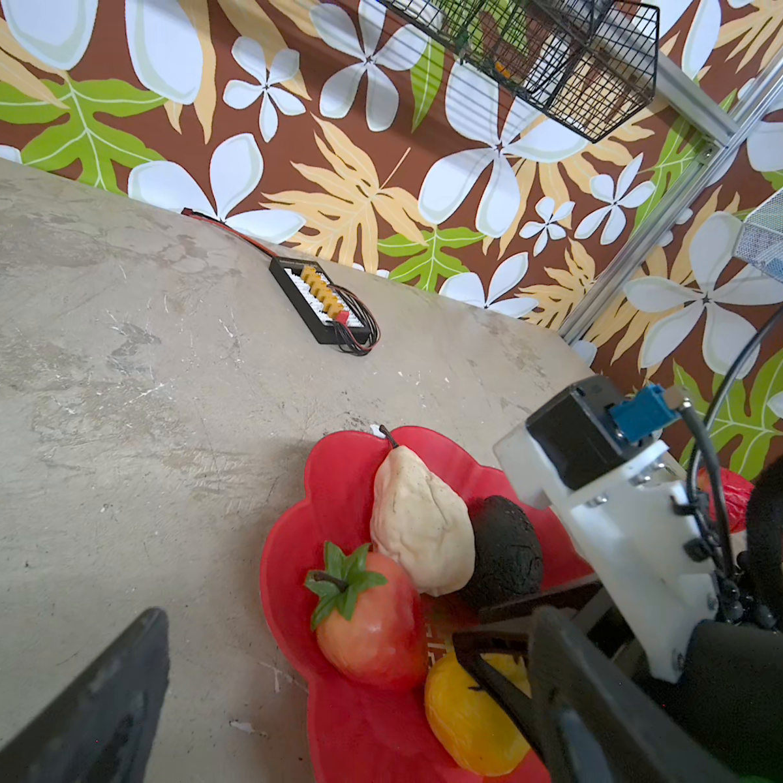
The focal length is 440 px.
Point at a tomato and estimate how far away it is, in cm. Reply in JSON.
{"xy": [372, 640], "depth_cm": 21.3}
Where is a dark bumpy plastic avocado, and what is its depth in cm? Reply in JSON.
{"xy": [507, 575], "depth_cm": 27.9}
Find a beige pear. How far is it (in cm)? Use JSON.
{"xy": [420, 520], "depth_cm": 26.7}
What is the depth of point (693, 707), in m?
0.14
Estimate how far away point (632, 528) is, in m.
0.16
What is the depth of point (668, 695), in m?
0.14
